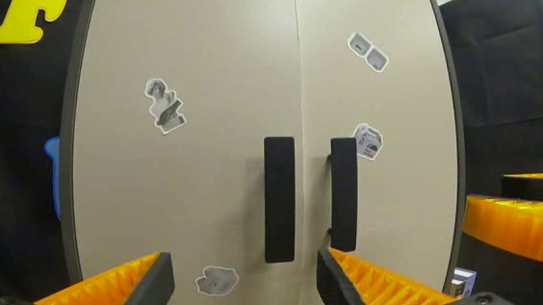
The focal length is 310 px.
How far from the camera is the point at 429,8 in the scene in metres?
0.43

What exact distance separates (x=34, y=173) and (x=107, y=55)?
2.204 ft

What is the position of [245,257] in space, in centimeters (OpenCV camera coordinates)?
(-2.7, 13.5, 32.8)

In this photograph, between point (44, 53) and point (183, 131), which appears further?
point (44, 53)

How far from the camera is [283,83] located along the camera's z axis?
34.0 centimetres

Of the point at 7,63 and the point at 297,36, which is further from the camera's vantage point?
the point at 7,63

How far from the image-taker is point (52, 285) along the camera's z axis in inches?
27.79

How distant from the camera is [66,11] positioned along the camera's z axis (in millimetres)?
745

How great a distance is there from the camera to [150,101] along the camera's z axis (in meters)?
0.32

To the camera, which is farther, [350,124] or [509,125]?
[509,125]

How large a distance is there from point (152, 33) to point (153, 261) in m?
0.30

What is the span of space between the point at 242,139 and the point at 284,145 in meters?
0.06

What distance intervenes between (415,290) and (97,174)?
32.7 cm

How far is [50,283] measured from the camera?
2.308 feet

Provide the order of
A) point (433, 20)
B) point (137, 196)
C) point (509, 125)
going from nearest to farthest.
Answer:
point (137, 196)
point (433, 20)
point (509, 125)

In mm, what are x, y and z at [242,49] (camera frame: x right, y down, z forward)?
(-33, -134, 334)

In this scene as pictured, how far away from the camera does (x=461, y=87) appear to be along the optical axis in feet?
4.14

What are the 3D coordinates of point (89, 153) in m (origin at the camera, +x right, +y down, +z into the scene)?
(-0.207, 0.008, 0.309)

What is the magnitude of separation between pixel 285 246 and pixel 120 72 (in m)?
0.28

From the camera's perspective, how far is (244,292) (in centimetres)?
32.6

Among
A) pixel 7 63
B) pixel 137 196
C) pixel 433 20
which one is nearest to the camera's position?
pixel 137 196

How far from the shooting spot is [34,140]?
71.3 centimetres

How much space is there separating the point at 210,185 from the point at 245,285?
0.14m
